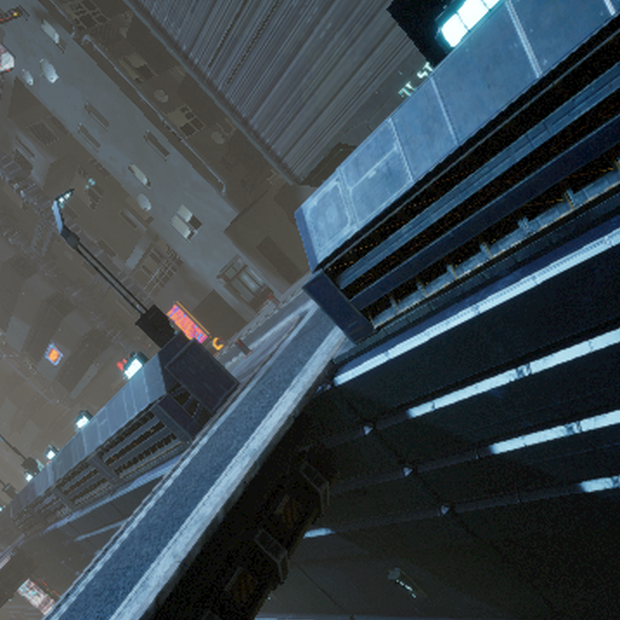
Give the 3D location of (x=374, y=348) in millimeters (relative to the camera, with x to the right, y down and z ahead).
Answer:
(905, 590, 7929)

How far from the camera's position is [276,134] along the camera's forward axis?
1976cm

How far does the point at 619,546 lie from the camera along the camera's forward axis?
757 cm

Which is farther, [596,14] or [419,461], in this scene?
[419,461]

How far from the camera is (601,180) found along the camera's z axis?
542cm

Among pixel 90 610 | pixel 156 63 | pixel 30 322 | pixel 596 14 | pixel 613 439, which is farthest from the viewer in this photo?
pixel 30 322

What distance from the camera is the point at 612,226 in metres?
5.35

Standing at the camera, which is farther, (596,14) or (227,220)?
(227,220)

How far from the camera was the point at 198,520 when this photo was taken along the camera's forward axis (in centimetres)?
692

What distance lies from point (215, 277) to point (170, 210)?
12.7 ft

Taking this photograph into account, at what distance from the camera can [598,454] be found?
21.6 feet

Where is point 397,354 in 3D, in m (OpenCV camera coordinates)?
(1.12, 0.61, 7.25)

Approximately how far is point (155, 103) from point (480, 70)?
21905mm

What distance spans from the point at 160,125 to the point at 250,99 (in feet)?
22.0

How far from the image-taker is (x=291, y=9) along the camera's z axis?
17.1 m

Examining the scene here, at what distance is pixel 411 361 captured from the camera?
7.19 meters

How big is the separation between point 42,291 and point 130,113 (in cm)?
1326

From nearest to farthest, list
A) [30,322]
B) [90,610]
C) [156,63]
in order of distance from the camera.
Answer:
1. [90,610]
2. [156,63]
3. [30,322]

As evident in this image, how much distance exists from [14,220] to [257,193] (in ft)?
56.4

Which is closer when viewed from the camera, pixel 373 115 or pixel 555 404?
pixel 555 404

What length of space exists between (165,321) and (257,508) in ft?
27.7

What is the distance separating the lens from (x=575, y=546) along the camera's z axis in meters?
7.98

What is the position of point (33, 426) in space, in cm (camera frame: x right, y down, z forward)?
(-2746, 1171, 5276)
